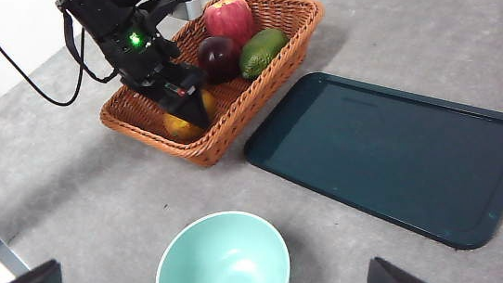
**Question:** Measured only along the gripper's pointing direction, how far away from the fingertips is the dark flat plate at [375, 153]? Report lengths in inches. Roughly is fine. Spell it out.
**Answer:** Thirteen inches.

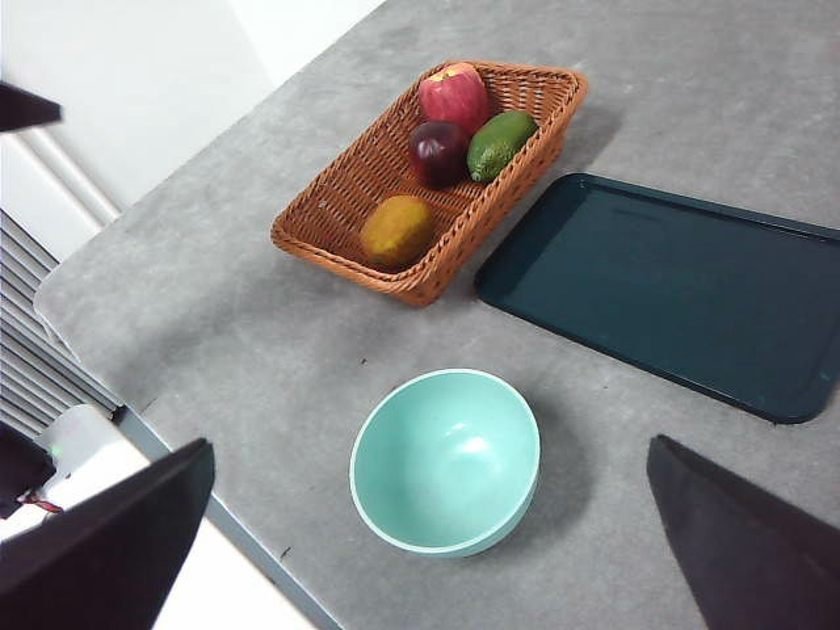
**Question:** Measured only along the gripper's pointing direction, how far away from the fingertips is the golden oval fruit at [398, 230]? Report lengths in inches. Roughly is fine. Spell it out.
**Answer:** Sixteen inches.

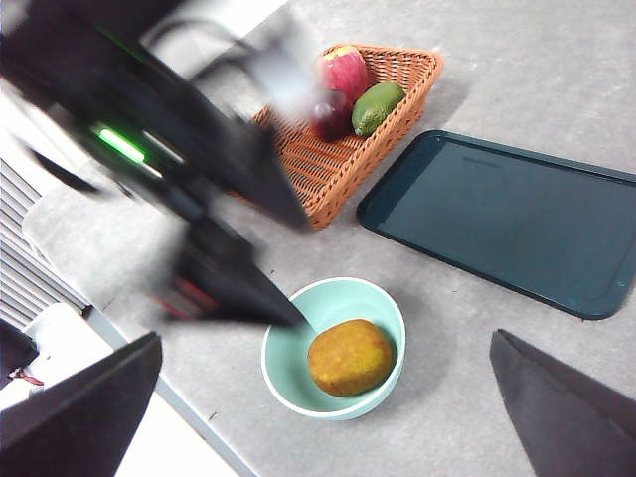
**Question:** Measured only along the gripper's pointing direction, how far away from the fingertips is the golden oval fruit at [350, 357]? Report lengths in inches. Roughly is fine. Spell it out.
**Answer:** Eight inches.

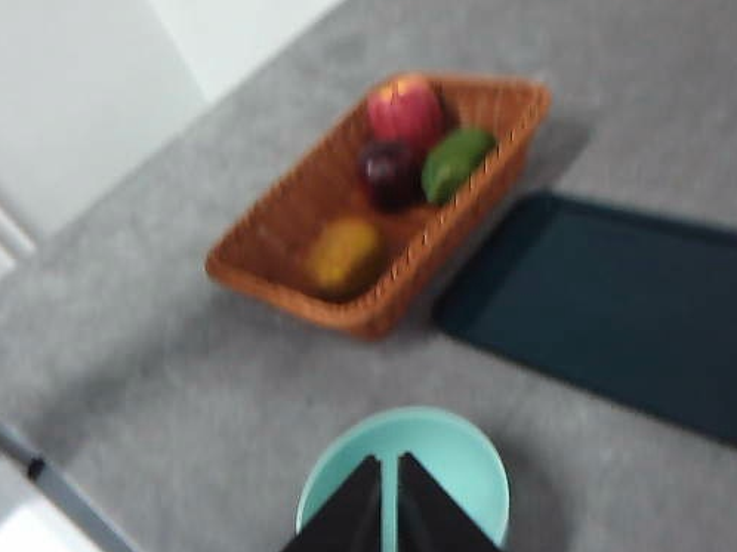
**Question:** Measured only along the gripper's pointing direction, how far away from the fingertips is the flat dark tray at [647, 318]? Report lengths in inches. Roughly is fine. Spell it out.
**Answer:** Twelve inches.

